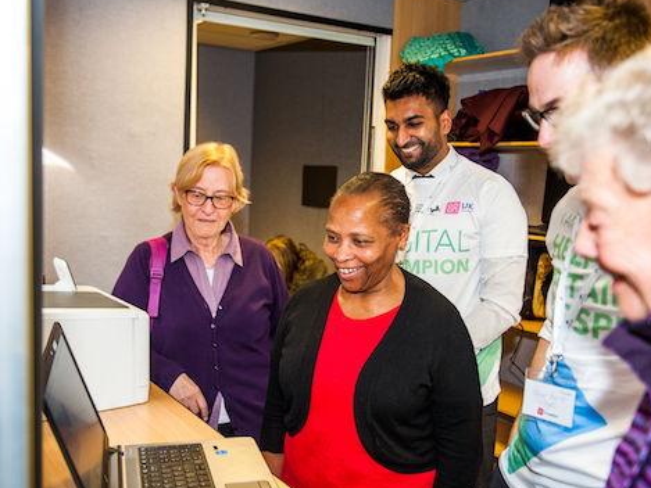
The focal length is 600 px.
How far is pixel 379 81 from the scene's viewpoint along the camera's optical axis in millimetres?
4048

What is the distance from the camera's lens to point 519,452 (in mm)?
1243

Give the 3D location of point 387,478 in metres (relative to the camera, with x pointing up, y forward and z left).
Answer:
(-0.55, 1.40, -0.15)

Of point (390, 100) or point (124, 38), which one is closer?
point (390, 100)

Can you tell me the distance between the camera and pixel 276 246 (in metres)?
4.35

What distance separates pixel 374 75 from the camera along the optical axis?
408 cm

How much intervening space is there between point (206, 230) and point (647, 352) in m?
1.65

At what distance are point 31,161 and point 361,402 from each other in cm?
116

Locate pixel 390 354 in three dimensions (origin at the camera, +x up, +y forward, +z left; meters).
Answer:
(-0.26, 1.43, -0.16)

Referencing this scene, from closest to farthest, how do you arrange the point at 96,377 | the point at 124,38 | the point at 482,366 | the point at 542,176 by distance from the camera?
the point at 96,377 < the point at 482,366 < the point at 124,38 < the point at 542,176

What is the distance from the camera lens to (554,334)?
3.97 ft

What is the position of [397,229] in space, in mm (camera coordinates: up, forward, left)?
(39, 1577, -190)

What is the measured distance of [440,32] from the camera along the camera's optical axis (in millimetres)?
4212

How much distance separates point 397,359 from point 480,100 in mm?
2533

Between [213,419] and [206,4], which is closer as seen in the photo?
[213,419]

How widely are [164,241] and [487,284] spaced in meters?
1.12

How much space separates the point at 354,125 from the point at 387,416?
4142mm

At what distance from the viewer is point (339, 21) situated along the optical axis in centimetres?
375

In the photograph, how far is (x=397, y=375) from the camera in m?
1.42

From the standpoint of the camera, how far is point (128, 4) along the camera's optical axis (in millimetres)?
3154

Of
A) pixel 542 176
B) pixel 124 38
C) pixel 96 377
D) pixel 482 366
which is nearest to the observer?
pixel 96 377

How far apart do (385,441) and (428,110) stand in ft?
3.94

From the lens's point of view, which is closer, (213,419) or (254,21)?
(213,419)
